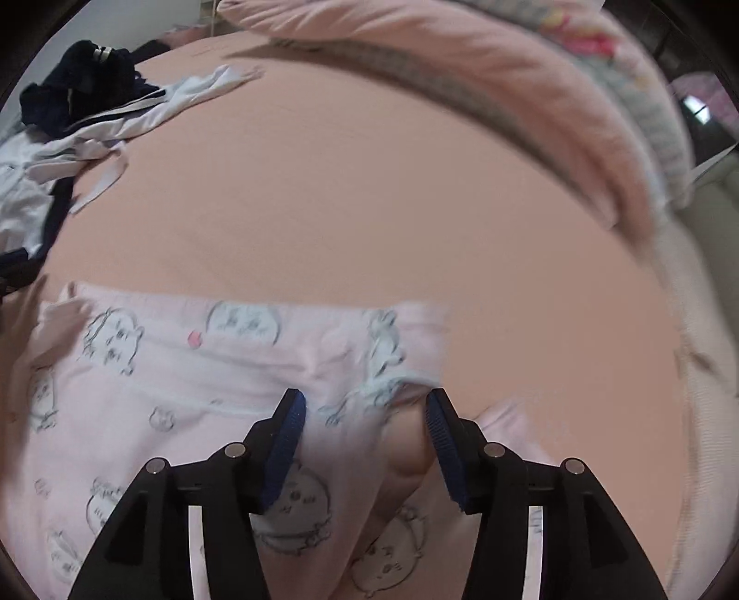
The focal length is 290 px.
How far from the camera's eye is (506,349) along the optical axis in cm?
16.0

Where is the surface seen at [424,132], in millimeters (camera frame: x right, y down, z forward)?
(65, -213, 277)

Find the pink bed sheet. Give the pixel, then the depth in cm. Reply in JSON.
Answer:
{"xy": [369, 207], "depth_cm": 19.1}

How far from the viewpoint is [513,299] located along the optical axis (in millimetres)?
181

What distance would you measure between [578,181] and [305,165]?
39.6cm

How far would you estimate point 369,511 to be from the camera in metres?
0.097

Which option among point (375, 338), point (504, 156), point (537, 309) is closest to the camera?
point (375, 338)

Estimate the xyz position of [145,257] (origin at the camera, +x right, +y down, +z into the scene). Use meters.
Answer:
(-0.139, -0.038, 0.138)

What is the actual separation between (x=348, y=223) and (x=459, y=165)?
160mm

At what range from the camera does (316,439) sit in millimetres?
106

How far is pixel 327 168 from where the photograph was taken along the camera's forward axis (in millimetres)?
204

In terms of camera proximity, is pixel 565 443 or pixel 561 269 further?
pixel 561 269

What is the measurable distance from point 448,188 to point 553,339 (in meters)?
0.151

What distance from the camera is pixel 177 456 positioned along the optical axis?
9.2 centimetres

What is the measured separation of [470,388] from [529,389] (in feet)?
0.141

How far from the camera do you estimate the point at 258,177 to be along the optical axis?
0.610ft

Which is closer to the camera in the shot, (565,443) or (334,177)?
(565,443)

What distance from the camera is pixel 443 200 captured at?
0.705ft
